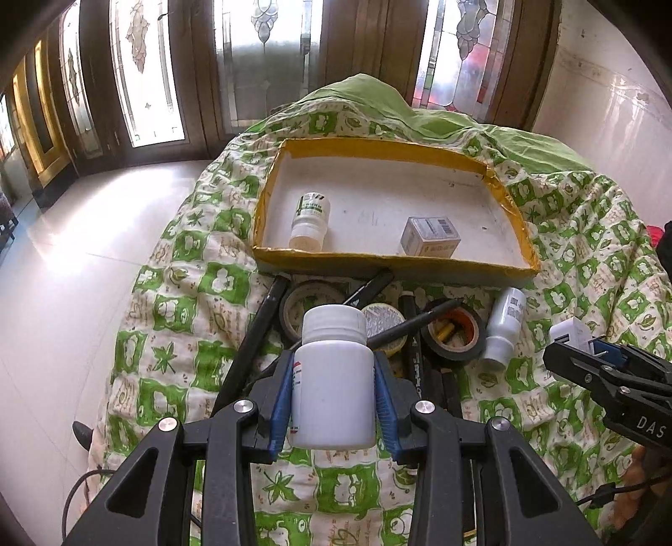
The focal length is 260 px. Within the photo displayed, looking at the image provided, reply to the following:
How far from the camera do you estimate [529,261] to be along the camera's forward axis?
0.744 feet

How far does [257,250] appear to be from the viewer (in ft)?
0.669

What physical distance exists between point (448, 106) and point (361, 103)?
0.849 m

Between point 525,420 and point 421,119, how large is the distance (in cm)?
54.3

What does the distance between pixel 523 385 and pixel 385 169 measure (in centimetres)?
30.7

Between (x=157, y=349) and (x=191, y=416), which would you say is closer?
(x=191, y=416)

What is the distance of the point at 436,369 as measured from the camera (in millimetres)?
185

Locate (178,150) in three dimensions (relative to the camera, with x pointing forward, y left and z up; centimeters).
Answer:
(119.8, 93.6, 84.8)

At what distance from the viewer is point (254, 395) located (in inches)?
3.33

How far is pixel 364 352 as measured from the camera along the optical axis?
102 millimetres

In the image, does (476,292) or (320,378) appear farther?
(476,292)

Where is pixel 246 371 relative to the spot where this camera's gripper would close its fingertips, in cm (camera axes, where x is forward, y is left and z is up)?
(3.3, 5.9, -2.1)

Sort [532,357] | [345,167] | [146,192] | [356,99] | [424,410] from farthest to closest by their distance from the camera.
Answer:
[146,192]
[356,99]
[345,167]
[532,357]
[424,410]

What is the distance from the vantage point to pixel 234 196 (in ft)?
0.850

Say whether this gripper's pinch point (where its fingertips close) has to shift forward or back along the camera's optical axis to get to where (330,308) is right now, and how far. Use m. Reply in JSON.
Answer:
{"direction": "back", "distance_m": 0.020}

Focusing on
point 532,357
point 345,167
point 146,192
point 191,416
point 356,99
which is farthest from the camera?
point 146,192

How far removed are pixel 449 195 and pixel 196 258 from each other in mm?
320

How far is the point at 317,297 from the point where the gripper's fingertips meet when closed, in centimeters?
8.8

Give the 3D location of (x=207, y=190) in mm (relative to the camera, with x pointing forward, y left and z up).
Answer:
(283, 159, 126)

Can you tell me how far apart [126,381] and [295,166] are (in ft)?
1.021

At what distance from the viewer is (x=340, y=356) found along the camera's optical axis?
97mm

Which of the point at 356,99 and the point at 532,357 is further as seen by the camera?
the point at 356,99

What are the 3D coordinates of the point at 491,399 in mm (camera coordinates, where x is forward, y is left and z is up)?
(174, -134, -93)

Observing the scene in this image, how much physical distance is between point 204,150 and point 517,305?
1.590 m

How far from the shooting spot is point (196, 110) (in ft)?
3.247

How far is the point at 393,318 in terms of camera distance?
0.189 m

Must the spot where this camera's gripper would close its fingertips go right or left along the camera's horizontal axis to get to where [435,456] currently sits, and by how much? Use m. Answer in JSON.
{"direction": "right", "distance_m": 0.028}
